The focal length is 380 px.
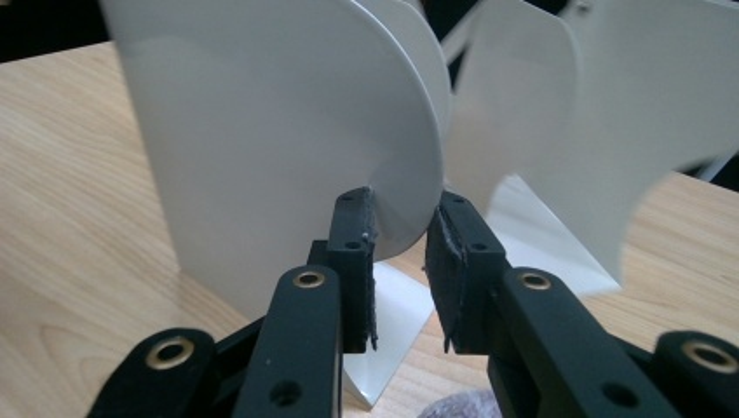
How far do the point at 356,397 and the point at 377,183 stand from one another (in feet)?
0.447

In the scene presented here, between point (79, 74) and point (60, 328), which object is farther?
point (79, 74)

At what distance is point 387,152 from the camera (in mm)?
86

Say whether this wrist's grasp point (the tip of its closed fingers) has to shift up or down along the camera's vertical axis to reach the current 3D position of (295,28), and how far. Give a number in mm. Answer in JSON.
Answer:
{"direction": "up", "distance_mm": 44}

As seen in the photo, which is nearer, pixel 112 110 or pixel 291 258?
pixel 291 258

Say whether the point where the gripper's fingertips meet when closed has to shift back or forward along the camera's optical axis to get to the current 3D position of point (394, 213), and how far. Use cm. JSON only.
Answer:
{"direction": "back", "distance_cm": 1.8}

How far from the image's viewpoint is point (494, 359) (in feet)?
0.239

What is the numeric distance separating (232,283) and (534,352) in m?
0.167

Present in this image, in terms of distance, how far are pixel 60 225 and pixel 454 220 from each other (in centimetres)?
26.4

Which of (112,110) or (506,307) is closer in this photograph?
(506,307)

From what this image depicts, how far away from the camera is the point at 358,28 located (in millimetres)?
74

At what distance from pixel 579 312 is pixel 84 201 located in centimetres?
30.2

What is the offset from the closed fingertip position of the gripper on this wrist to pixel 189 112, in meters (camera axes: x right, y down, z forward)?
(-0.063, -0.036, 0.002)

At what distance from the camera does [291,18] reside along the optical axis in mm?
79

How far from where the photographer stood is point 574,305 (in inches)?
2.43

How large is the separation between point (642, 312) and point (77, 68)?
0.560 meters

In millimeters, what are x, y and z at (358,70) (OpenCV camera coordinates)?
(-2, -29, 79)

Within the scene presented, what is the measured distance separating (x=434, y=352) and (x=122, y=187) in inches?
9.61

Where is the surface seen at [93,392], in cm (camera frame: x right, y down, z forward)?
(-12.4, 8.3, 16.9)

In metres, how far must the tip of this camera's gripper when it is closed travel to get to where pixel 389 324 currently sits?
0.124

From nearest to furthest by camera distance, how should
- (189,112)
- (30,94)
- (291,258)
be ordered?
(189,112)
(291,258)
(30,94)

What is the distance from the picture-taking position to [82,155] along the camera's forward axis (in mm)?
294

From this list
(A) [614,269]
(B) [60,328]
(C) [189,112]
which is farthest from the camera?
(A) [614,269]

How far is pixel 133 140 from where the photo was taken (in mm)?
319

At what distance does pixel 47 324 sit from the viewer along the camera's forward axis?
7.47 inches

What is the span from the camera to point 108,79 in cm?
39.2

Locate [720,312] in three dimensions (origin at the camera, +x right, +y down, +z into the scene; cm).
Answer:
(24.9, 7.4, 26.7)
